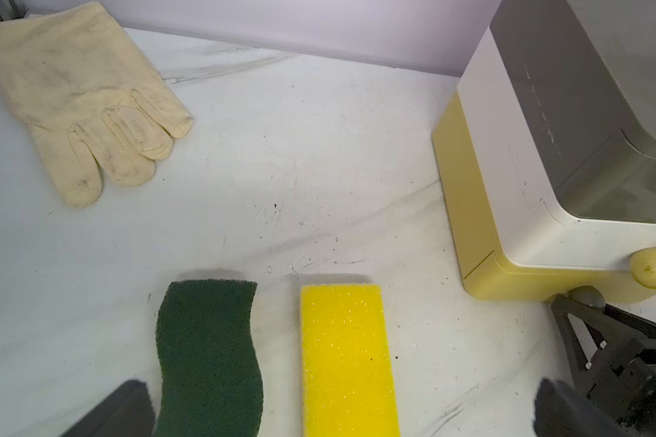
Measured from the fingertips, the cream glove @ (x=78, y=80) is 0.44 meters away.
The separation between the fingertips and the yellow sponge @ (x=351, y=422) measures 0.22 meters.
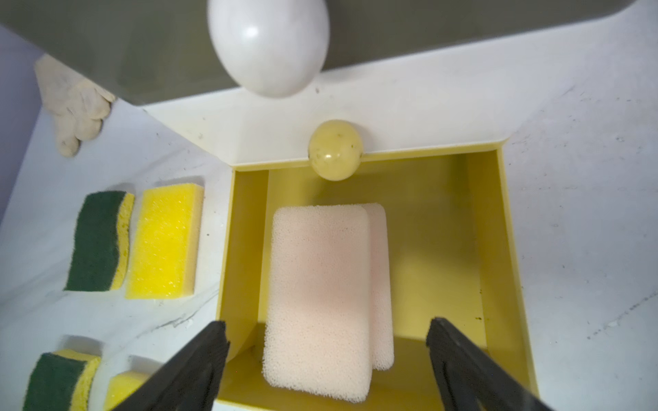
Measured from the fingertips, the yellow drawer @ (x=439, y=191) is 0.16 meters away.
The separation between the fingertips and the pale pink sponge @ (x=316, y=356) measures 0.07 meters.
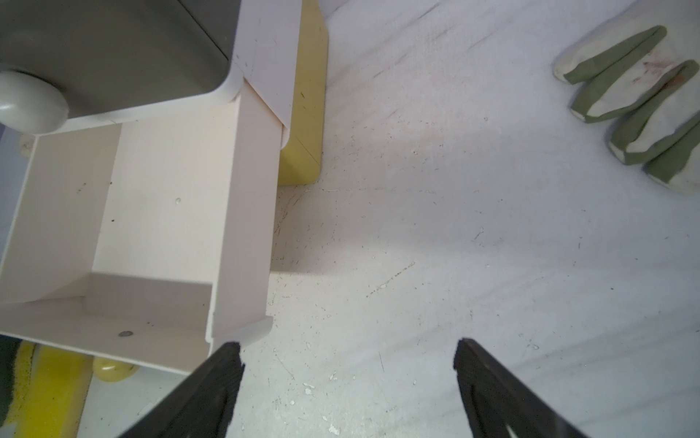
Measured from the fingertips, the glove @ (x=628, y=40) is 0.34 meters away.
The separation between the fingertips and the yellow sponge @ (x=59, y=425) measures 0.40 meters.
